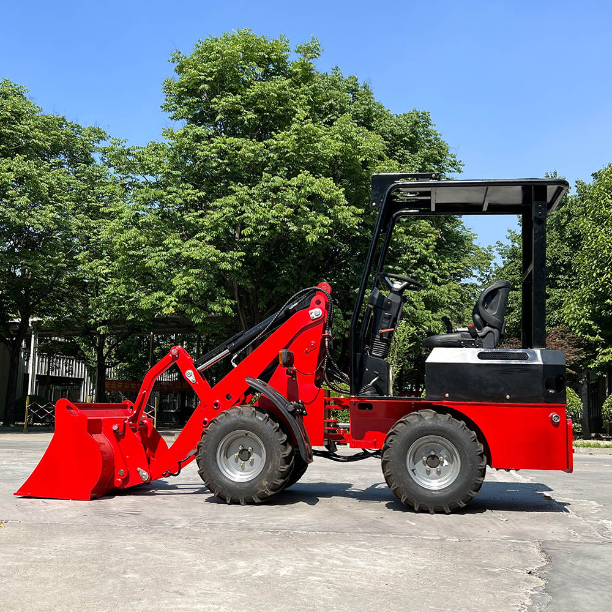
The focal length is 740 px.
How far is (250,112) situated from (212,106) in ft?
4.55

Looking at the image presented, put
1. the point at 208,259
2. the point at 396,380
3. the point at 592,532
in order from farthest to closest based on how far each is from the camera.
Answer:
the point at 208,259
the point at 396,380
the point at 592,532

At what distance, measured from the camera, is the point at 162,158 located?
24.9 m

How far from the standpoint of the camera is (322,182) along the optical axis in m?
23.0

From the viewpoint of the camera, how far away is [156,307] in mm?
23609

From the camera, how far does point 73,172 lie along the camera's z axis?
3020 centimetres

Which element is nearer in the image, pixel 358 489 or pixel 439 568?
pixel 439 568

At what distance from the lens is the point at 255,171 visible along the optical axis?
24.4 metres

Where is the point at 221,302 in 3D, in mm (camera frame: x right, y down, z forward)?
(-2683, -127, 23516)

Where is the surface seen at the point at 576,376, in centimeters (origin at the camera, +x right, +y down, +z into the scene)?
(1213, 314, 3303)

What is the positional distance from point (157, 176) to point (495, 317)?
1852 cm

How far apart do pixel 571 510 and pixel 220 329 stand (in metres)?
18.9

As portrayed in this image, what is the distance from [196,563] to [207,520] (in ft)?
6.67

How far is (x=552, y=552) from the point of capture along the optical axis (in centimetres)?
632

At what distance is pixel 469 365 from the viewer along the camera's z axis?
8.45 meters

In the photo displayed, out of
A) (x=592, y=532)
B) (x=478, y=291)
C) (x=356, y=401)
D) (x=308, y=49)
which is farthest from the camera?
(x=478, y=291)

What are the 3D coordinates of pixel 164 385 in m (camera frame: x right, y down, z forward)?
(-6.77, 3.83, 35.41)

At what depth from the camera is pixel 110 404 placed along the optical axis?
396 inches

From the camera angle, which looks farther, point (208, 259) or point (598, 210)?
point (598, 210)

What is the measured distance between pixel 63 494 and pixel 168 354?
216 centimetres

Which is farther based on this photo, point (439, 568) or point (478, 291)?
point (478, 291)

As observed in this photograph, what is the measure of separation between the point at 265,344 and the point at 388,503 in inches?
96.8

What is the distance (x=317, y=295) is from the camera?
934cm
